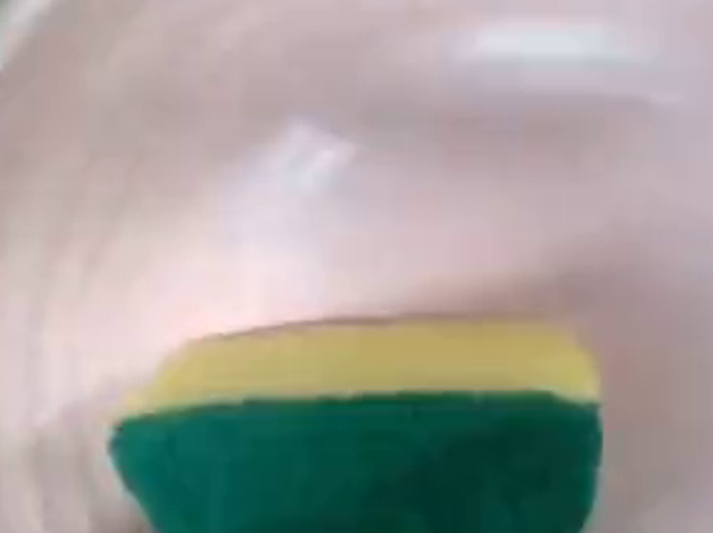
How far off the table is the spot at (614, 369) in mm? 0
